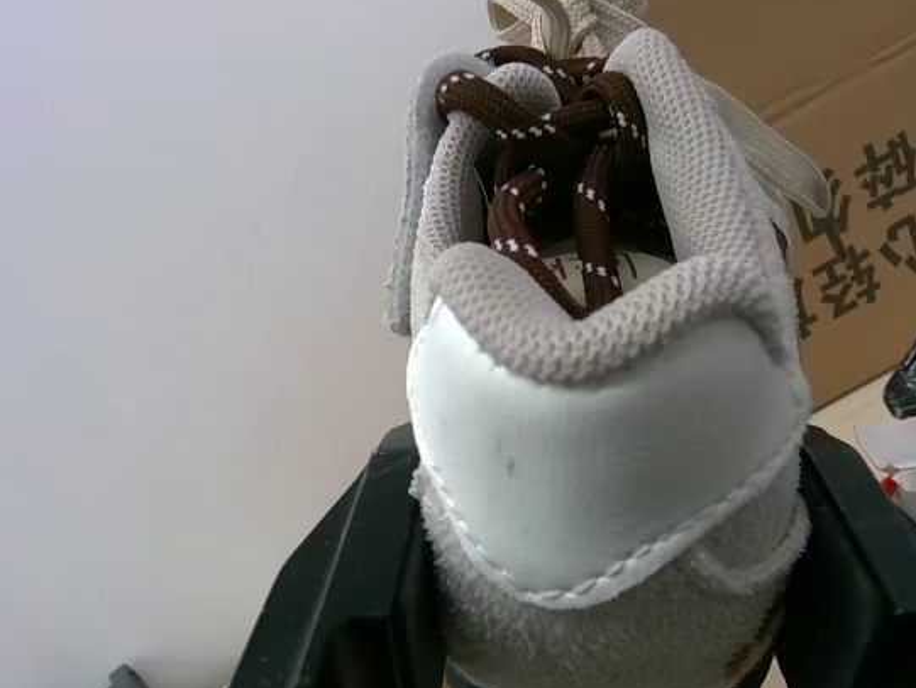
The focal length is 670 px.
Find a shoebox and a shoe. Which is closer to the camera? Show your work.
Shoebox: at (893, 85), depth: about 45.2 cm
Shoe: at (612, 402), depth: about 5.5 cm
Depths: 5.5 < 45.2
Answer: shoe
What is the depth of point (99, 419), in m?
0.537
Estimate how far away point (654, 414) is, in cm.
5.6
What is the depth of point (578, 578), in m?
0.060
